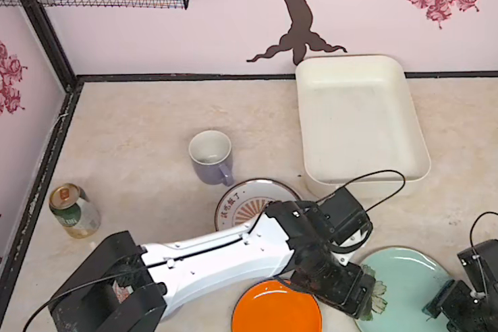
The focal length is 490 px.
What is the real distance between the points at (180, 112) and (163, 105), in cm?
4.8
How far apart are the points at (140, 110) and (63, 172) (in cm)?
22.4
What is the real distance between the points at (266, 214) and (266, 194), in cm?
40.0
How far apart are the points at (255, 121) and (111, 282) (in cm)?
65.9
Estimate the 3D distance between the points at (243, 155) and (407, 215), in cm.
37.3
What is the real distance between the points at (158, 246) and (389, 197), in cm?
41.6
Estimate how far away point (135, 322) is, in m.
0.431
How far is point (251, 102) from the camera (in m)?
1.204
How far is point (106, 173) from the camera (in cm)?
105.4
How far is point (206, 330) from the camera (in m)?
0.845
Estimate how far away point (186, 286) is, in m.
0.478
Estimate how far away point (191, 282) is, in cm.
48.4
